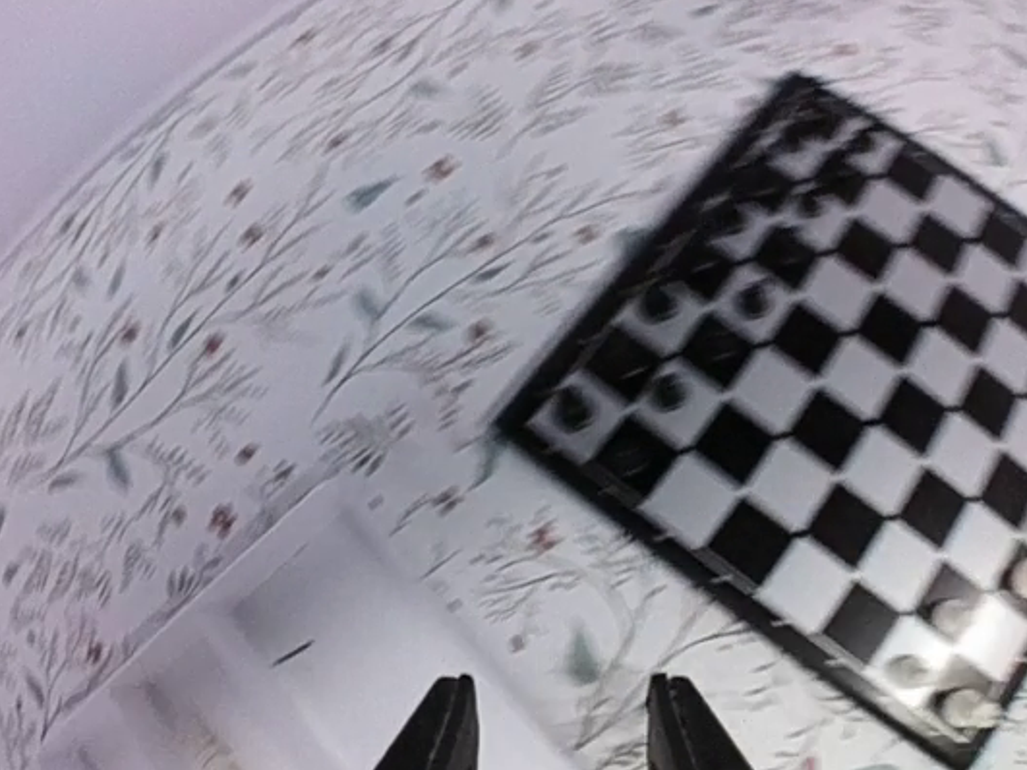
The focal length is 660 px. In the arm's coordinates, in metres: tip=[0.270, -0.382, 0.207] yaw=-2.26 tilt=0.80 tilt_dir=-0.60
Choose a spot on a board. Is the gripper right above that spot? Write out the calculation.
Board: at (834, 384)
Where the gripper would land: (602, 638)
Error right in the image ~ 0.111 m
Error up in the image ~ 0.111 m
Image right, in the arm's axes = (cos(yaw), sin(yaw)) = (cos(-2.26), sin(-2.26)) = (-0.636, -0.772)
Image up, in the arm's axes = (-sin(yaw), cos(yaw)) = (0.772, -0.636)
Move = error right * image right + error up * image up = 0.111 * (-0.636, -0.772) + 0.111 * (0.772, -0.636) = (0.015, -0.156) m
Target = tip + move = (0.270, -0.382) + (0.015, -0.156) = (0.285, -0.538) m
Distance to move = sqrt(0.015**2 + (-0.156)**2) = 0.157 m
Lined up (within 0.02 m)? 0.157 >= 0.02, so no
